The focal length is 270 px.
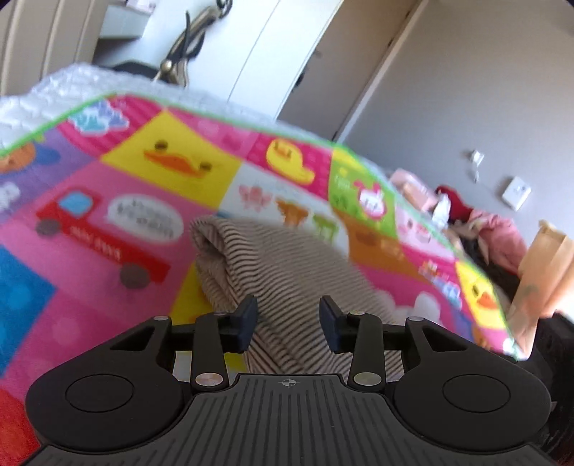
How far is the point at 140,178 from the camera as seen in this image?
1.001 feet

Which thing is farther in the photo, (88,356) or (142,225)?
(142,225)

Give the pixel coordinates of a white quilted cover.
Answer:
[72,86]

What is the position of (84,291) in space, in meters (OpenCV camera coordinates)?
(-0.156, 0.042, 0.162)

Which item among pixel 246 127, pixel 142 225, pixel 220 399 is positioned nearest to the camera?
pixel 220 399

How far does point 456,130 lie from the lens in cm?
151.7

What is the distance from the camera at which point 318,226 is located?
40.6 centimetres

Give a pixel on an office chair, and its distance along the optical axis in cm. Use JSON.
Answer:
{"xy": [187, 47], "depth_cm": 101.0}

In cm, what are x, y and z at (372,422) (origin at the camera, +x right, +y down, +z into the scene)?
(1.8, 3.9, 4.5)

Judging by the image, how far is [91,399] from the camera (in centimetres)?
4.3

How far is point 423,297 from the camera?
15.01 inches

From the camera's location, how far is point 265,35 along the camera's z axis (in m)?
1.411

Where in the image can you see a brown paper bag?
(549, 272)

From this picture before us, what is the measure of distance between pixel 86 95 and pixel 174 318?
1.593ft

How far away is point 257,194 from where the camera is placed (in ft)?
1.343

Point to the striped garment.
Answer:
(287, 265)

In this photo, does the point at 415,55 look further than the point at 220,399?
Yes

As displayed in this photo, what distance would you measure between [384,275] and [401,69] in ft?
8.324

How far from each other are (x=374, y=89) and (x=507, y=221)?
205.2cm

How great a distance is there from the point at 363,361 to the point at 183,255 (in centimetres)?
21.7

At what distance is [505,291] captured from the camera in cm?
77.9
